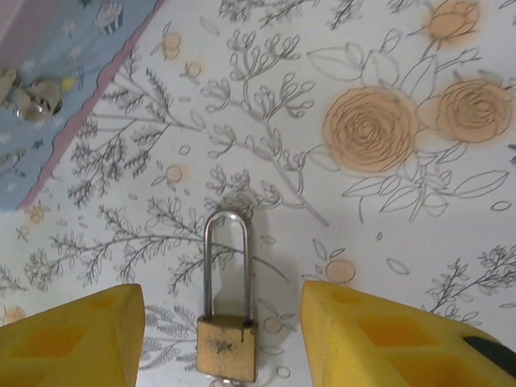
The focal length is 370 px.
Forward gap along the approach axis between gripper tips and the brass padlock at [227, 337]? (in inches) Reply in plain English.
The axial distance from the jaws to the brass padlock at [227, 337] is 2.0 inches.

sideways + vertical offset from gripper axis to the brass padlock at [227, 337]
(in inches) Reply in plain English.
The sideways and vertical offset from the gripper's axis to the brass padlock at [227, 337] is 0.1 inches right and 3.0 inches down.

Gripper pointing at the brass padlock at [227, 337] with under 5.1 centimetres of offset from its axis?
Nope

